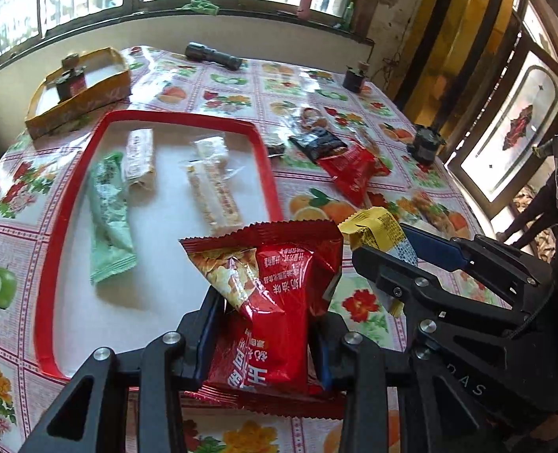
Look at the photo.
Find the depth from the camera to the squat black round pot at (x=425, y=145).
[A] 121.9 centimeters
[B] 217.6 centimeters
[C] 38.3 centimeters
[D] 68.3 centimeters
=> C
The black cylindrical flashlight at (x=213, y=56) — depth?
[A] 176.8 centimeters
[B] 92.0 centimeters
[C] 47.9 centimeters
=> C
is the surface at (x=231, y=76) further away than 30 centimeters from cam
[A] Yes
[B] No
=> A
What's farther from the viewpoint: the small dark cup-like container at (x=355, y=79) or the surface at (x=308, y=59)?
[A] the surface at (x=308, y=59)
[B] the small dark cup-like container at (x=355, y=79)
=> A
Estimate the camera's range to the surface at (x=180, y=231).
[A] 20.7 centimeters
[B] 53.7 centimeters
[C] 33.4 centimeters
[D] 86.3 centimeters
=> A
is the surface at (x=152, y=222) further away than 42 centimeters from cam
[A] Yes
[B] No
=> B
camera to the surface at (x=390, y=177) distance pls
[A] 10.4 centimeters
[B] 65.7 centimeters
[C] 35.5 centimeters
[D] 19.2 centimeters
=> C
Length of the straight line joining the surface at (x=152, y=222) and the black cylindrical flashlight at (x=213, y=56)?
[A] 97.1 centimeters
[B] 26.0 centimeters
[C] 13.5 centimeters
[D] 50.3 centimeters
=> D
